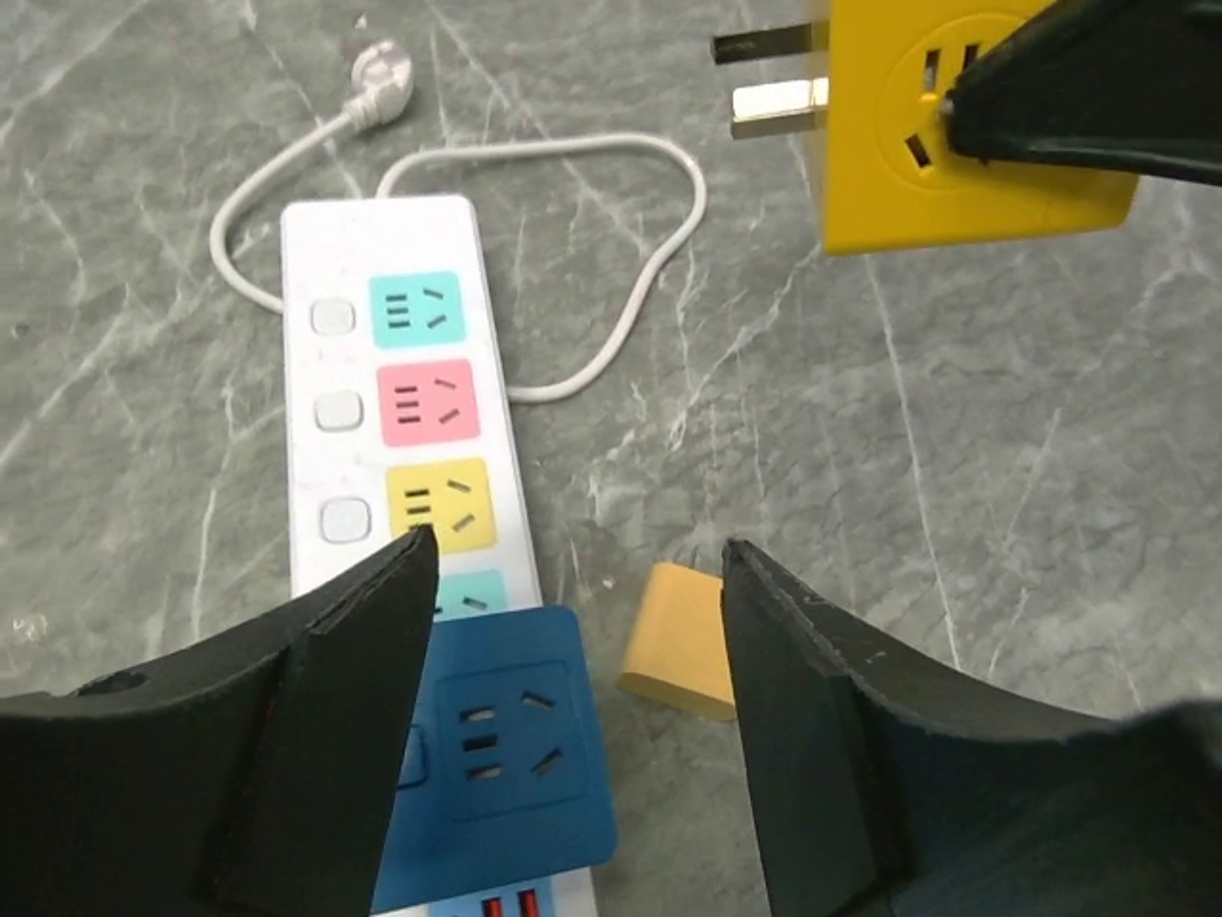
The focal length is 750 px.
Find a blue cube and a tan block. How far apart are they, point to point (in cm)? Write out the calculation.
Blue cube: pixel (506, 755), depth ≈ 16.8 cm
Tan block: pixel (678, 663), depth ≈ 24.8 cm
Offset in the image plane ≈ 4.6 cm
Depth offset = 24.8 − 16.8 = 8.0 cm
Straight-line distance = √(offset in the image plane² + depth offset²) = √(4.6² + 8.0²) = 9.2 cm
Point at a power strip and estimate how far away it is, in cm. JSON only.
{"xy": [363, 383], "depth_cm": 27.1}
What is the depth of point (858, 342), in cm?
36.5
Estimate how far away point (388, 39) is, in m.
0.42
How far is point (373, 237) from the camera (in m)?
0.30
